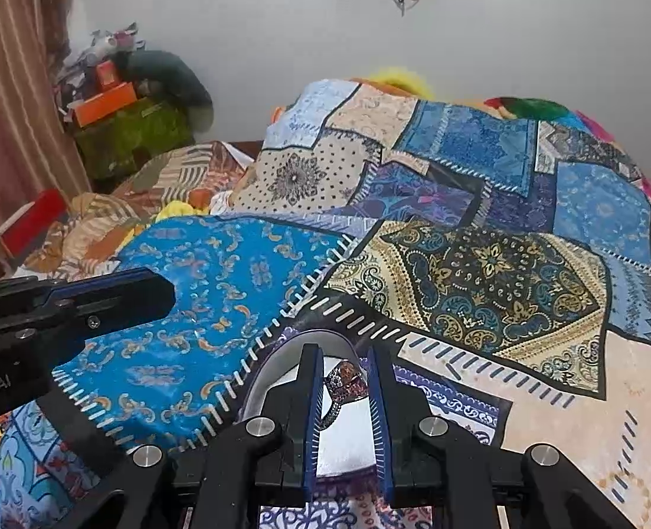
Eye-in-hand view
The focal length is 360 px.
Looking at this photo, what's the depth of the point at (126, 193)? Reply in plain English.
From the viewpoint of this photo, the point at (126, 193) is 40.3 in away.
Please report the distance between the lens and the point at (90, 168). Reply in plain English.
The camera is separated from the point at (90, 168) by 58.4 in.
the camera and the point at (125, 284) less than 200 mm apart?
yes
